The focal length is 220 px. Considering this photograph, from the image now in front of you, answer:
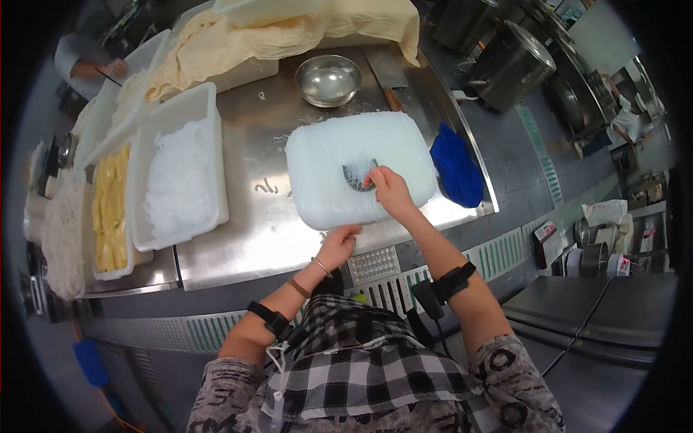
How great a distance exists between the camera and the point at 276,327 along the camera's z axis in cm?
32.5

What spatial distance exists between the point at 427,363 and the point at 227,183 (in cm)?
56.5

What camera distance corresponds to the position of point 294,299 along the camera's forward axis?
0.360m

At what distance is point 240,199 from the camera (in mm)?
502

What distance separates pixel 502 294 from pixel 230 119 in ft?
6.577

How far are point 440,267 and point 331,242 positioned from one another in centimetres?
21.1

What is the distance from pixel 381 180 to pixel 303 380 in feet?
1.067

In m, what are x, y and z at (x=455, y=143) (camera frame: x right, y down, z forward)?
(0.317, -0.215, 0.567)

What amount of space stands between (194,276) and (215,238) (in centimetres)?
12.5

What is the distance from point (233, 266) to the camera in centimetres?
47.8

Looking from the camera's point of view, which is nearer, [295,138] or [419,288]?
[419,288]

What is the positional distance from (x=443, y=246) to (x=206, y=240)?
529mm

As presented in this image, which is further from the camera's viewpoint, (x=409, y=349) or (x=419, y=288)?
(x=419, y=288)

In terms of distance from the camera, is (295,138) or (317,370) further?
(295,138)

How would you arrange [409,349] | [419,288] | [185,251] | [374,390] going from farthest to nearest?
[185,251], [419,288], [409,349], [374,390]

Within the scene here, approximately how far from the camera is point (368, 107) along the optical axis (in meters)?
0.576

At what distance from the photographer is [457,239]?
4.354 feet

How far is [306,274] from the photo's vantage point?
1.292ft

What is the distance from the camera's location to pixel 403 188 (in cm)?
37.0

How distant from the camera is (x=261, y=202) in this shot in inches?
19.89

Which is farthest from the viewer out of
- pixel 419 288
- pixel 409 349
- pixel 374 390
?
pixel 419 288

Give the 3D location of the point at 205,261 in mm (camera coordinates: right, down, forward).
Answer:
(-357, 112, 472)

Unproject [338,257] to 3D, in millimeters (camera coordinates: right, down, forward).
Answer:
(-15, 76, 417)
